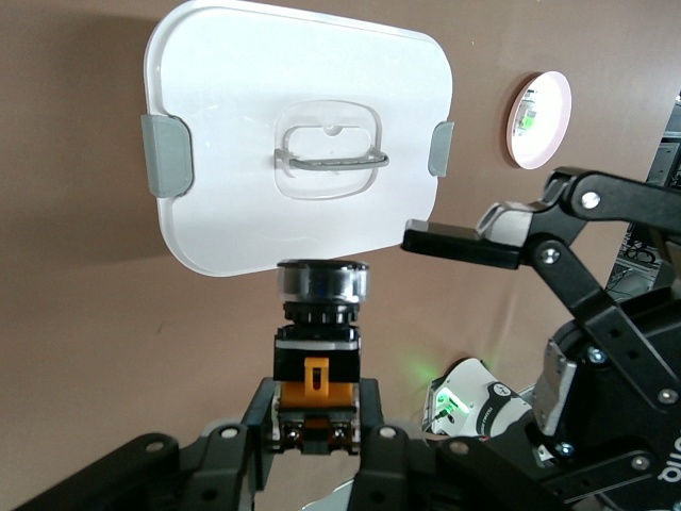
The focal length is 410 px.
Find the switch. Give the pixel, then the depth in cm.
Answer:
(320, 345), 13.7 cm

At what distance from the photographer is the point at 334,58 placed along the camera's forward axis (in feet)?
1.241

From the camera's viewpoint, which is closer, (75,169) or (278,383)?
(278,383)

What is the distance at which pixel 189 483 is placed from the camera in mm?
91

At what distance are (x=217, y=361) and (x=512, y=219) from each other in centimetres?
52.9

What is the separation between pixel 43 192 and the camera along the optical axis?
0.419m

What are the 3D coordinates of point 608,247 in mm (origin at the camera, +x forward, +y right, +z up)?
(1235, 797, 38)

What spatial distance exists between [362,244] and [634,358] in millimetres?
336

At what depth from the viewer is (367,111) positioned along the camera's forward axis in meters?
0.419

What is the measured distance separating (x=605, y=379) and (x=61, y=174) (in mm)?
494

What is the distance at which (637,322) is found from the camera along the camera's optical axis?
0.177m

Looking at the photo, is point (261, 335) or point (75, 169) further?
point (261, 335)

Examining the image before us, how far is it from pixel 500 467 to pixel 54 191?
0.484m

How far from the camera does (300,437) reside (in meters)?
0.135

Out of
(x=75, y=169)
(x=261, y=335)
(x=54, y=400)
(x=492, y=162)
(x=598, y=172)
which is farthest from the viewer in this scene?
(x=492, y=162)

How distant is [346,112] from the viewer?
16.00 inches

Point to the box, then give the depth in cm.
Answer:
(235, 160), 36.1 cm

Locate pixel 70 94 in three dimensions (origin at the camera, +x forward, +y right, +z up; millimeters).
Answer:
(402, -269, 163)

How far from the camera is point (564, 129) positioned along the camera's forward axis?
2.782 feet
